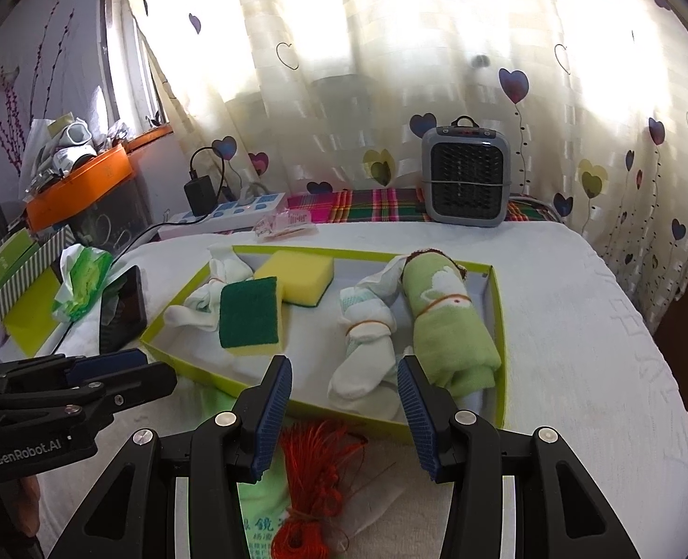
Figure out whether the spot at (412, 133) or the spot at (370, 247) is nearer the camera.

spot at (370, 247)

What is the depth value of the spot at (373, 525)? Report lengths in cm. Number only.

11.4

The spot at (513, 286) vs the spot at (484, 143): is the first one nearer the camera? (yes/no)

yes

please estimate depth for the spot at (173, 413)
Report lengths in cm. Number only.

18.1

